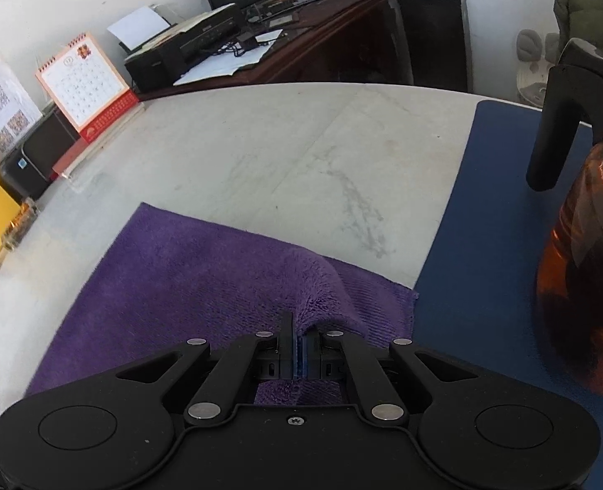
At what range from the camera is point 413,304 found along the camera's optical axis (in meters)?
0.18

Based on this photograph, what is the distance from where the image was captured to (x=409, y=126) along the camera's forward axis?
0.29m

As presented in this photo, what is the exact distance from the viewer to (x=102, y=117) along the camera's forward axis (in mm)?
580

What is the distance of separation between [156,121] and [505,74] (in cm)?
169.5

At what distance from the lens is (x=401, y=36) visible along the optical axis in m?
1.34

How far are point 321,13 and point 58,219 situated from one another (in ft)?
3.30

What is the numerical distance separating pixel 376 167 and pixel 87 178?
1.890 ft

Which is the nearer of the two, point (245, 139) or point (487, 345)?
point (487, 345)

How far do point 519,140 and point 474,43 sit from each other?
154.3cm

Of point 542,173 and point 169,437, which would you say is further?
point 542,173

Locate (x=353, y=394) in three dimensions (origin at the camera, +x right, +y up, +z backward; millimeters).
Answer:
(12, -35, -66)

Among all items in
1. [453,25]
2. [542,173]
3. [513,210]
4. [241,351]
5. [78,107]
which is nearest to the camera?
[241,351]

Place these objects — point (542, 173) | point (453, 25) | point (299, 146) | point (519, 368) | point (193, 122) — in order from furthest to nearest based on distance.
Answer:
point (453, 25), point (193, 122), point (299, 146), point (542, 173), point (519, 368)

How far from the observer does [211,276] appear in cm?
24.8

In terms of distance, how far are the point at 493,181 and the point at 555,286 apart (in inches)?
4.39

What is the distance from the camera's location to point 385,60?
54.53 inches

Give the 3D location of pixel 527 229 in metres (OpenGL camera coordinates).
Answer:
(0.165, 0.012, -0.182)

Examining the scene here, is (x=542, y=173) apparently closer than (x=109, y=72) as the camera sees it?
Yes

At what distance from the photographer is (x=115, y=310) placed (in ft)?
0.84

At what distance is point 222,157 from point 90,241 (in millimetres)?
225

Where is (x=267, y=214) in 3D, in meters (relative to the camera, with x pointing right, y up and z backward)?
(-0.030, 0.027, -0.273)

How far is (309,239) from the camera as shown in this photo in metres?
0.24

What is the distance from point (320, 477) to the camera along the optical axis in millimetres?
40
